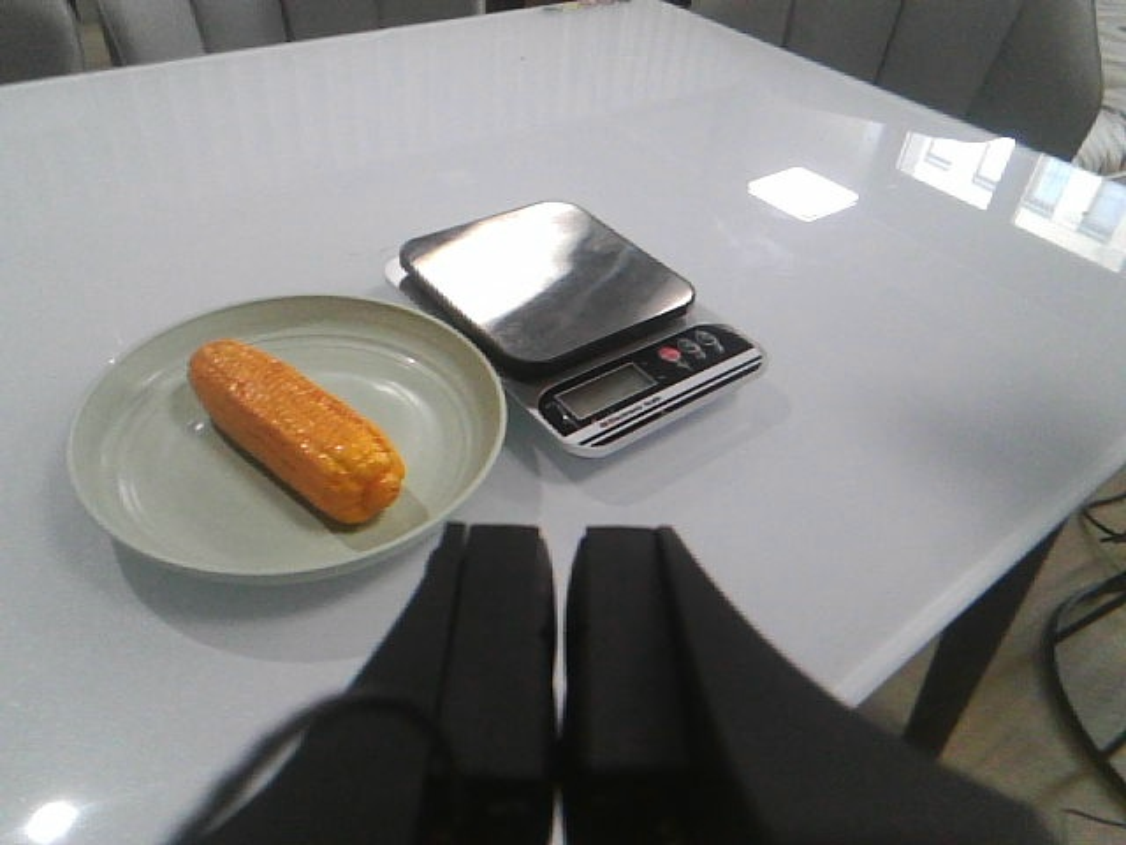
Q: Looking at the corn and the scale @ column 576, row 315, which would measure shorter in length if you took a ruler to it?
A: the corn
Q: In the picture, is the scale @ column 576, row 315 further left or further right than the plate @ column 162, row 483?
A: right
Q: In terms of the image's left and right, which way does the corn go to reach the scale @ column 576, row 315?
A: right
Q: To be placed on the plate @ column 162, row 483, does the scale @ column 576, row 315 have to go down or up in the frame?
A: down
